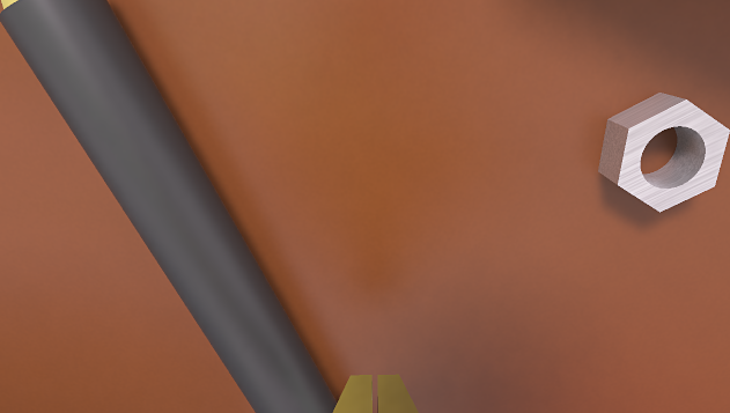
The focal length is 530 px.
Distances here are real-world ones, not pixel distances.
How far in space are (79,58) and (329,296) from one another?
0.190 ft

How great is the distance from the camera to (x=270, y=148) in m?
0.09

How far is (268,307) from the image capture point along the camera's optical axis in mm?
93

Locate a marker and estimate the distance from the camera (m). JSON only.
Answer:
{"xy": [164, 192], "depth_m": 0.082}

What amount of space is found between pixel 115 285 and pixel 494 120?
78mm

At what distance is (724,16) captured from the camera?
0.09 m

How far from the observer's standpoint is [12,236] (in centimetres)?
10.0

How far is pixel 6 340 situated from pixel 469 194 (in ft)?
0.32

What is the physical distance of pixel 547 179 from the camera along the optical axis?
9.5cm

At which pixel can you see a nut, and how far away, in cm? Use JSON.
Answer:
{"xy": [685, 162], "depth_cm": 8.9}

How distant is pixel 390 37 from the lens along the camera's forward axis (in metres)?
0.09

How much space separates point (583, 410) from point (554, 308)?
2.7 centimetres

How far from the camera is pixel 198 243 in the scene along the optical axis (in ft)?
0.28

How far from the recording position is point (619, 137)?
0.09 m

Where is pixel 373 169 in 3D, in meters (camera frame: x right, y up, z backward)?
(0.001, 0.007, -0.095)

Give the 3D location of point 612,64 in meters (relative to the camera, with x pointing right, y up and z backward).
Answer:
(0.041, 0.024, -0.088)
